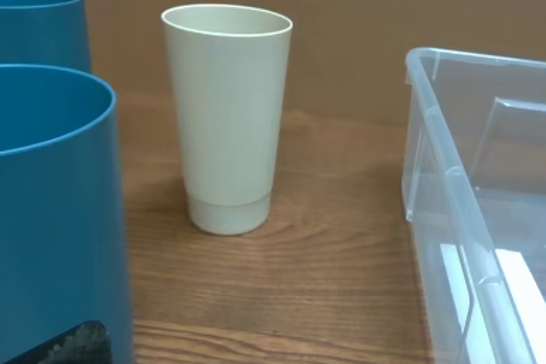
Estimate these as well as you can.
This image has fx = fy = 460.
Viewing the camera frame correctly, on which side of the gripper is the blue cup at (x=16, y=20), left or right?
left

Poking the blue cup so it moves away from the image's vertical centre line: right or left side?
right

